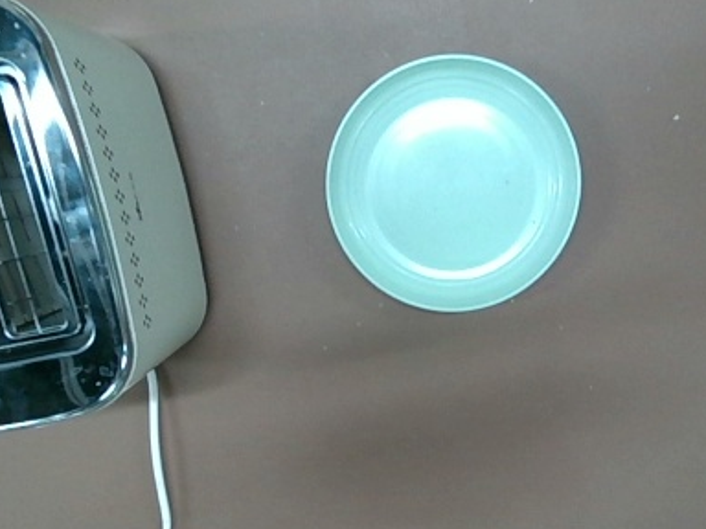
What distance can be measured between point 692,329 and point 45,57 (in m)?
0.513

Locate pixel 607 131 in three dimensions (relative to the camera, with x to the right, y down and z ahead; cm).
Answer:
(20.5, -10.7, 56.0)

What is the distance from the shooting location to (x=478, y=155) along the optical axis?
0.565m

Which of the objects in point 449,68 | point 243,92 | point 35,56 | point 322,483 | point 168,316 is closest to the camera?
point 35,56

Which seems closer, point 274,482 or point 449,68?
point 449,68

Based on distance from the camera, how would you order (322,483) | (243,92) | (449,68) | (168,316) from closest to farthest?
(168,316), (449,68), (243,92), (322,483)

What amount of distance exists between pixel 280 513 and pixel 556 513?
244 mm

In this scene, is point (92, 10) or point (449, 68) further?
point (92, 10)

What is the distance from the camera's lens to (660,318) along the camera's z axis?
1.895 ft

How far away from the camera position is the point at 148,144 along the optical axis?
1.706ft

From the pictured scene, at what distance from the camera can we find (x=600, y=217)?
57.0 cm

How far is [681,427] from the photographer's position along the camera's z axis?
0.589m

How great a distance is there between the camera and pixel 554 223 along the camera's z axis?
0.558 meters

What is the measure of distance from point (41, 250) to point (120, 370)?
83 millimetres

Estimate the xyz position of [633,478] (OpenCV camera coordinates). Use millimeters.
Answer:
(246, 188, 599)

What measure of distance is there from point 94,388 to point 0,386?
5.4 cm

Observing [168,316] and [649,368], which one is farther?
[649,368]

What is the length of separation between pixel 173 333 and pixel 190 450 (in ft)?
0.522

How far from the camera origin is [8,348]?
0.431 meters

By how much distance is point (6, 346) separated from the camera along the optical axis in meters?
0.431

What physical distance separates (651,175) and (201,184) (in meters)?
0.366

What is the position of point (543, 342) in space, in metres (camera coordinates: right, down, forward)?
(0.161, 0.066, 0.589)

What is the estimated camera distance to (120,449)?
632 millimetres
